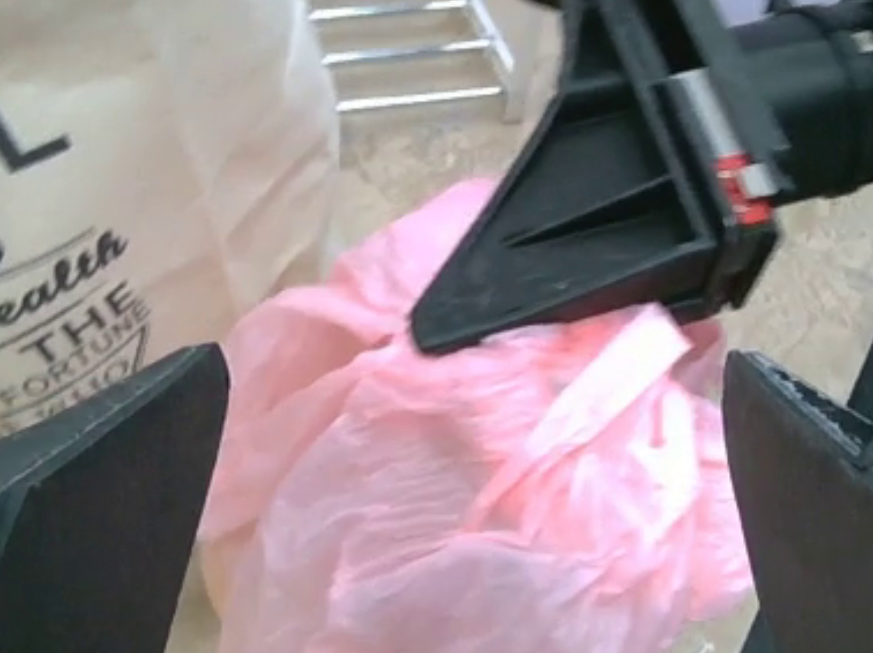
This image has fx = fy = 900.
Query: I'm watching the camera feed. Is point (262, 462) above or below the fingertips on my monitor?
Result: below
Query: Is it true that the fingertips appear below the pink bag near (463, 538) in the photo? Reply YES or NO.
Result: NO
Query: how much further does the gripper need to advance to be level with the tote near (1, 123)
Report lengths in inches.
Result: 3.8 in
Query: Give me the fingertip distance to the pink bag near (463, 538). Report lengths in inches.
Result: 3.0 in
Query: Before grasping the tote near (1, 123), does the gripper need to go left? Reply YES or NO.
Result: YES
